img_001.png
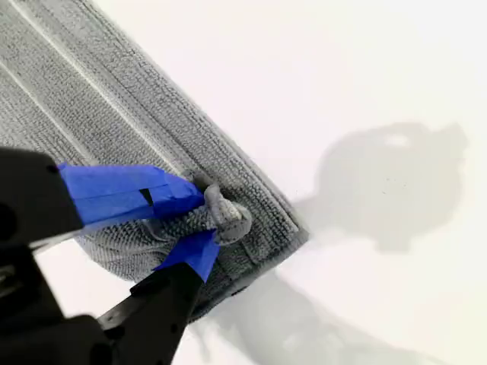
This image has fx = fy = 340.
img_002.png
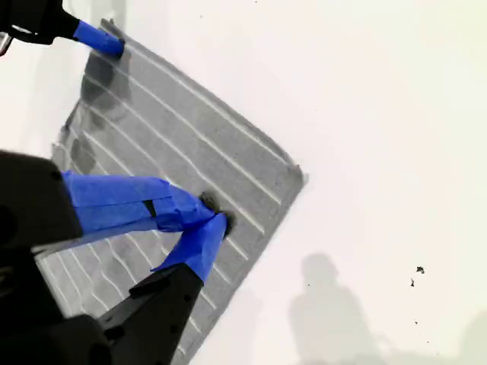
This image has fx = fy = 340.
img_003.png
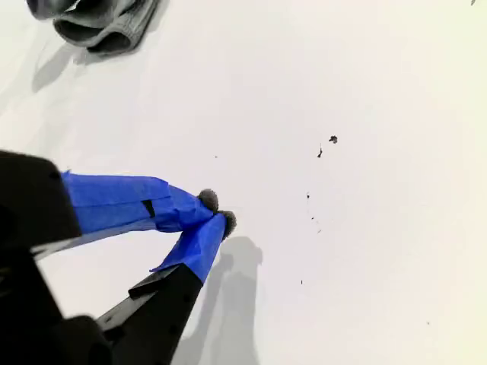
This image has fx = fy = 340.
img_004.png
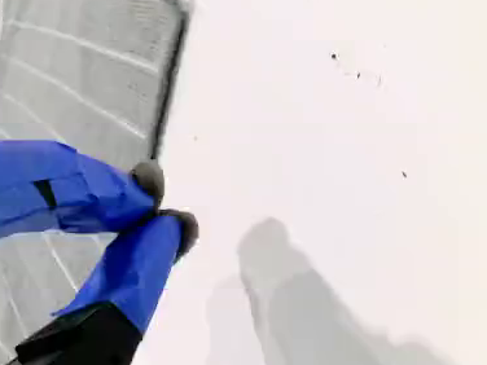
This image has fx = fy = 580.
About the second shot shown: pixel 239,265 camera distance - 26.0 centimeters
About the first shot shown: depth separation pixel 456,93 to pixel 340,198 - 2.4 centimeters
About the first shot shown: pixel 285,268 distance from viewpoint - 16.9 centimeters
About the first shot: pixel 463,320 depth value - 14.8 centimeters
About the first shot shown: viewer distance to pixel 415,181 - 15.0 centimeters
